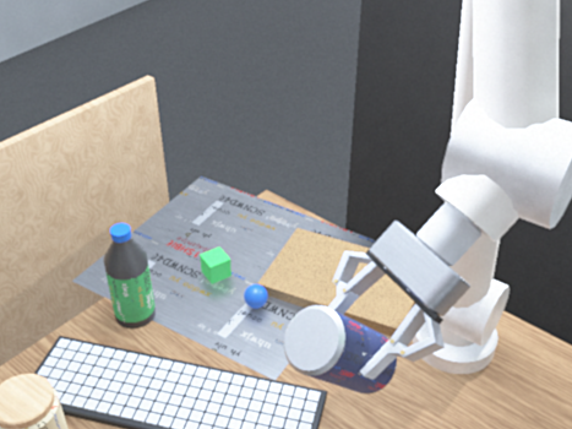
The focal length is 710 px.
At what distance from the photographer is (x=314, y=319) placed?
0.665 m

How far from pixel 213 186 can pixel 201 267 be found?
26.0cm

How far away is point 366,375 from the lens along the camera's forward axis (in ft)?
2.218

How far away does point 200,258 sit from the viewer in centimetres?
124.1

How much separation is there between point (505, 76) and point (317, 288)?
2.057ft

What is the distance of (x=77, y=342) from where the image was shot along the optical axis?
3.624ft

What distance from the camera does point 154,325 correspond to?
3.798ft

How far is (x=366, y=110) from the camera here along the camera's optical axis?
1.598 m

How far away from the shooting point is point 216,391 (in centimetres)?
103.4

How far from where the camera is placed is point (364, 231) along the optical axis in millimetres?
1789

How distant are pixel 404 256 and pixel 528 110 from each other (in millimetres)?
172

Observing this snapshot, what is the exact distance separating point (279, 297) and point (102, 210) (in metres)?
0.584

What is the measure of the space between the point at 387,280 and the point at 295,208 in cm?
27.7

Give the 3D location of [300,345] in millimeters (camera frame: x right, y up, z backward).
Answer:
(14, -122, -663)

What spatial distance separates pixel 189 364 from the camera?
1075mm

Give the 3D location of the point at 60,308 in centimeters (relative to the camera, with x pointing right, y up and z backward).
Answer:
(-51.5, -21.4, -161.8)

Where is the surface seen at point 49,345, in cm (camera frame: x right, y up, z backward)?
(-37.5, -20.7, -112.3)
